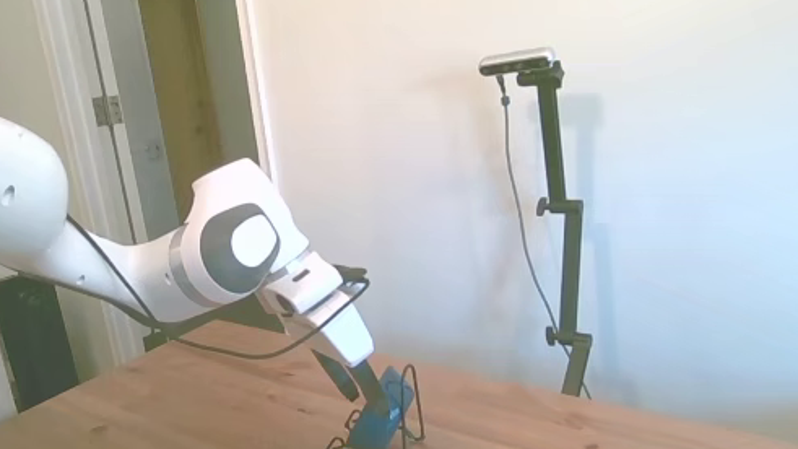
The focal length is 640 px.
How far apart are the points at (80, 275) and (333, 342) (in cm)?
26.8
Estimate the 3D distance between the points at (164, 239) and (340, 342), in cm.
21.7
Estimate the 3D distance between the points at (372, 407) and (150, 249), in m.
0.316
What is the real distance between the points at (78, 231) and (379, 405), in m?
0.392
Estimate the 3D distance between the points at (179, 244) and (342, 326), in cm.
19.2
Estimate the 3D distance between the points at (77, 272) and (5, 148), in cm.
18.2
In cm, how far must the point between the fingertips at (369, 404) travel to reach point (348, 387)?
4.4
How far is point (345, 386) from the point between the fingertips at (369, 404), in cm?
4.6
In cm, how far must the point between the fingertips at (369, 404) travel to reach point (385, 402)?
5.1
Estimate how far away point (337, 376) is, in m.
0.832
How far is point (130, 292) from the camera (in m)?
0.680
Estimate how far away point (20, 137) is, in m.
0.491
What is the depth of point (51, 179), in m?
0.501
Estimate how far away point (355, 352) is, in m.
0.686
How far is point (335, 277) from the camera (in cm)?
69.2
